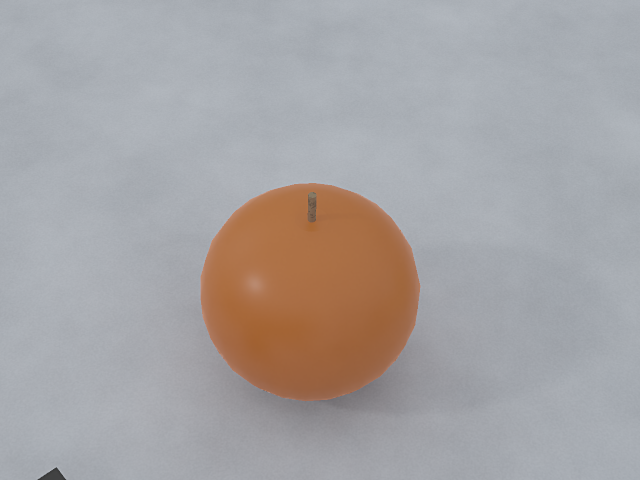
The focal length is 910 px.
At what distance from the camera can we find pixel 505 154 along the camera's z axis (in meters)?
0.40

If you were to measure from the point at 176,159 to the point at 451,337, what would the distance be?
14.3 cm

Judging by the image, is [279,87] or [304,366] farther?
[279,87]

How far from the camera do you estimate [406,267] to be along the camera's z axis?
279 mm

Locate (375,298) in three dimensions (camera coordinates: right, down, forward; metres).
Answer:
(0.016, 0.017, 0.267)

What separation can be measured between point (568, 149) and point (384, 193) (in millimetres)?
88

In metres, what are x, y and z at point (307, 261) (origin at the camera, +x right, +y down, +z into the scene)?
(-0.004, 0.006, 0.263)

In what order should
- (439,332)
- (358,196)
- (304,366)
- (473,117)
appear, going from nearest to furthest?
(304,366)
(358,196)
(439,332)
(473,117)

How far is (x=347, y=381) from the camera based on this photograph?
0.28m

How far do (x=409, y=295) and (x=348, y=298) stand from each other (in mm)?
24

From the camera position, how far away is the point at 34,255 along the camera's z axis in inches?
13.71

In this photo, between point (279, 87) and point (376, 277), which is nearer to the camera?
point (376, 277)

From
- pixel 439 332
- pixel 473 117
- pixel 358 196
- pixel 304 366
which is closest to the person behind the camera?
pixel 304 366

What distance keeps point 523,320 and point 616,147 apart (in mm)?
113

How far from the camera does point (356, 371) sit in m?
0.27

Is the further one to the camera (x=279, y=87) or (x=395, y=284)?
(x=279, y=87)

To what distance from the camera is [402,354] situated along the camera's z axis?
1.049 feet

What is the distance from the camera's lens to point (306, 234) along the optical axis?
268 mm

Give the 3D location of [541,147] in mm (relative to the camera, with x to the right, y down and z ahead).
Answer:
(97, -41, 399)

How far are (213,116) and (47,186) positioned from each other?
0.264 ft

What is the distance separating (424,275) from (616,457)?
9.5cm

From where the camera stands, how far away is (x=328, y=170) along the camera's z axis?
38.6cm

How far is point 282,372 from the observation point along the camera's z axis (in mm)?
270
